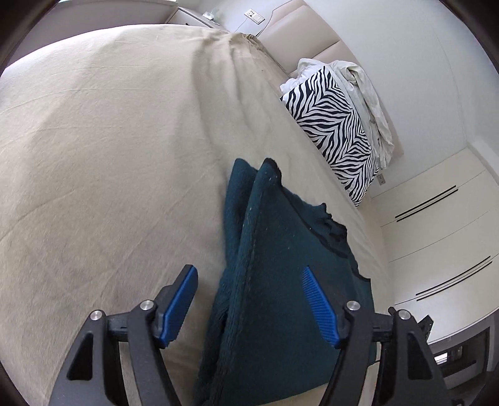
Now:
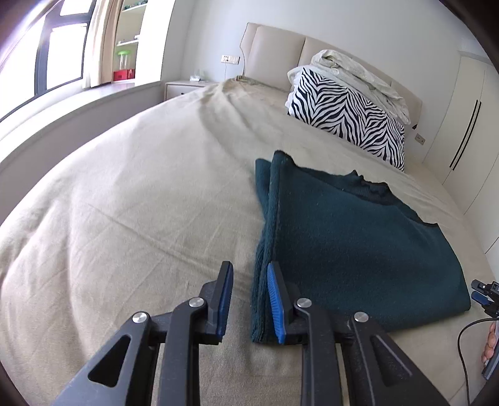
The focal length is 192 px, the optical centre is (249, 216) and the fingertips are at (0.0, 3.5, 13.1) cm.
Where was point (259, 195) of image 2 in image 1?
[226, 219]
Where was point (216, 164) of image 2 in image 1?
[183, 147]
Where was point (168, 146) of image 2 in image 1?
[131, 90]
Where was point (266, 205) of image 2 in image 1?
[234, 243]
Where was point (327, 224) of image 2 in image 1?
[289, 282]
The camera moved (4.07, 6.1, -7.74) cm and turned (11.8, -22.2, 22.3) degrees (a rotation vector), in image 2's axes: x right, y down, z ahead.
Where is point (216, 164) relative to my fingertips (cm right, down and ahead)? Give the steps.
In image 1: (183, 147)
Lens distortion: small
Without the rotation = (183, 147) rotated by (-11.8, 22.2, -22.3) degrees = (248, 205)
Disparity in y = 205 - 164 = 41 px
Pixels from centre = 205 - 216 = -11 px
Depth = (focal length · move down - pixels from centre · move ahead) / disparity = (192 · 6.1 - (-11) · (-7.74)) / 41 = (1171.2 - 85.14) / 41 = 1086.06 / 41 = 26.5 cm
Right of the camera ≈ -4.7 cm
Down from the camera ≈ -7.5 cm
Offset = (right, down, depth) - fingertips = (-4.7, -7.5, 26.5) - (0.0, 3.5, 13.1) = (-4.7, -11.0, 13.4) cm
Between the fingers? no
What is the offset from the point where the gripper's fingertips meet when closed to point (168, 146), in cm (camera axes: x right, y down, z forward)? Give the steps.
In image 1: (131, 90)
Lens distortion: too large to triangulate
Depth by eye ≈ 27.9 cm
Right of the camera ≈ -13.3 cm
Down from the camera ≈ -11.5 cm
Offset = (right, down, depth) - fingertips = (-13.3, -11.5, 27.9) - (0.0, 3.5, 13.1) = (-13.3, -15.0, 14.8) cm
Between the fingers? no
